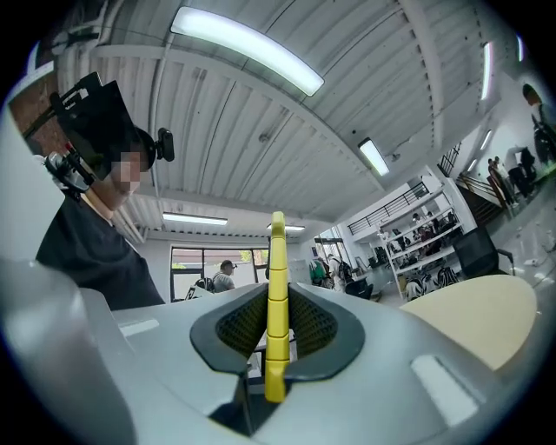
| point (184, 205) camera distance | 2.30 m |
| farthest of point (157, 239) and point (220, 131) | point (157, 239) |
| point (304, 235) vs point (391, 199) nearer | point (304, 235) |
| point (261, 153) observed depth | 1.72 m |
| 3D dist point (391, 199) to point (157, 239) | 11.30 m |
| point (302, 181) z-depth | 2.46 m |
